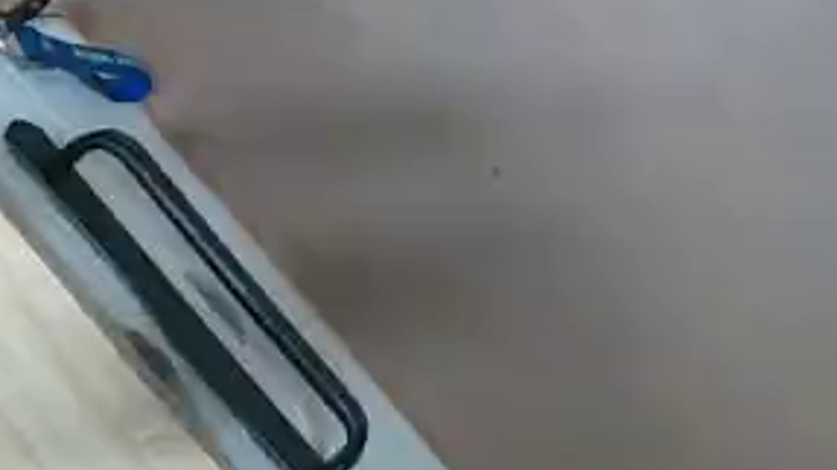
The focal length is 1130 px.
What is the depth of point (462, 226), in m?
0.583
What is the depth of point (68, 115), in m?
0.485
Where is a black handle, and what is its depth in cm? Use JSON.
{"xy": [56, 162], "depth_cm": 43.0}
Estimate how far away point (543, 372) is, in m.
0.590
